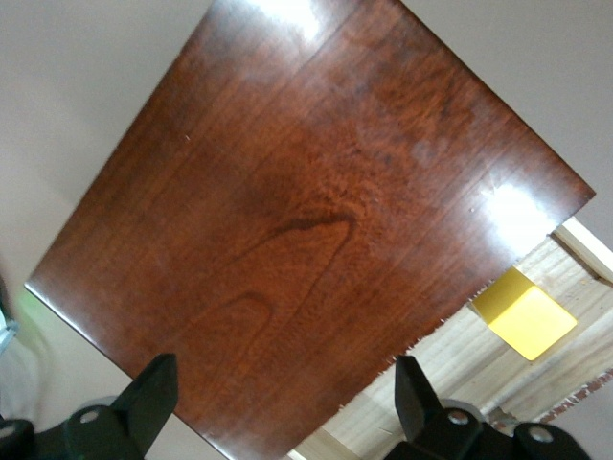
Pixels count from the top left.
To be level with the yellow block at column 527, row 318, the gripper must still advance 128 millimeters.
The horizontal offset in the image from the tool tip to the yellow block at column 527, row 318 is 183 millimeters to the right.
